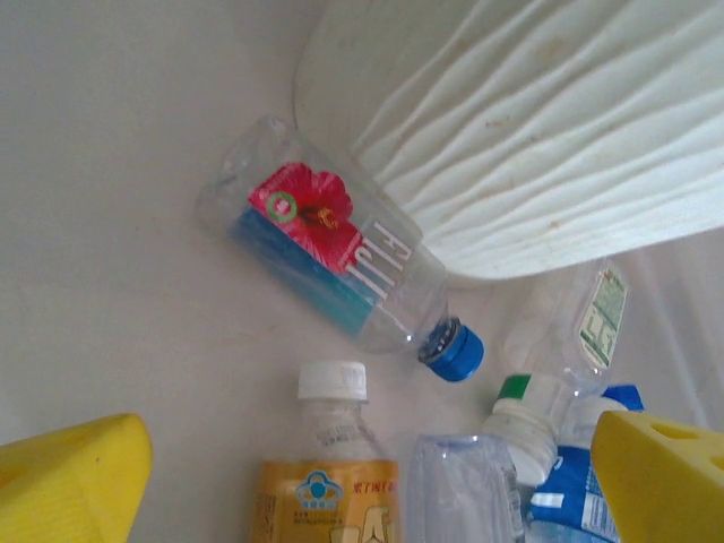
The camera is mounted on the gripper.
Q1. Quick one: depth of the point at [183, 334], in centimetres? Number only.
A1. 19.9

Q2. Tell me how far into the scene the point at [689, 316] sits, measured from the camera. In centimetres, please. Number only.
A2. 47.2

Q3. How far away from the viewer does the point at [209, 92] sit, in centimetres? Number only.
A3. 24.3

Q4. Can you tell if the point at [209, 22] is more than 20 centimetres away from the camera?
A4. Yes

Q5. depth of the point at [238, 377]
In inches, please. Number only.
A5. 8.1

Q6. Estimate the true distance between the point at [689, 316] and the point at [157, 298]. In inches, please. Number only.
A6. 20.5

